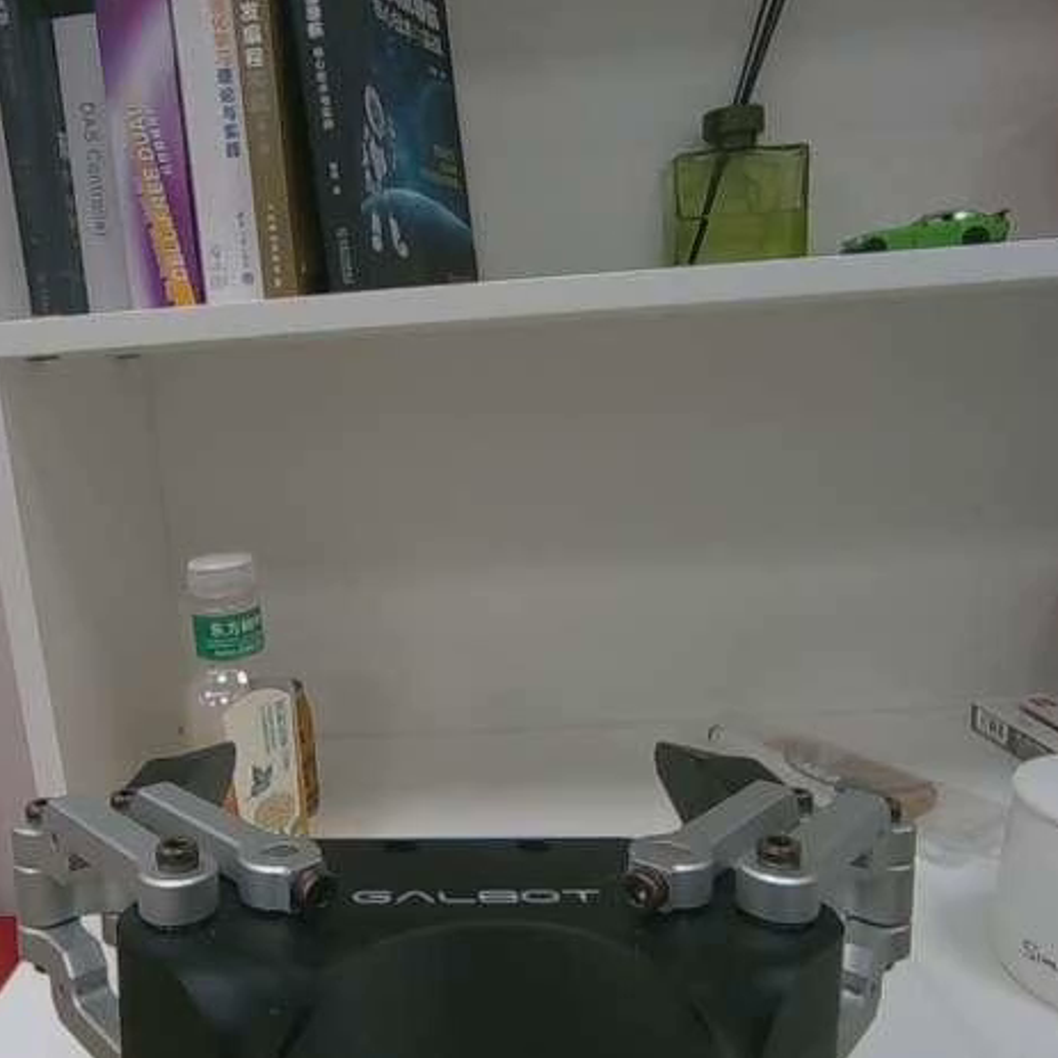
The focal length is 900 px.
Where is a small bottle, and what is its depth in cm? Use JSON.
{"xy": [741, 193], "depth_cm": 61.5}
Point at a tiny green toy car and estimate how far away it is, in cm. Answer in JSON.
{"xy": [949, 227], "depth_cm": 47.4}
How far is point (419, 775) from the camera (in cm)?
68.2
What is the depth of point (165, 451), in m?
0.72
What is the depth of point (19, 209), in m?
0.50
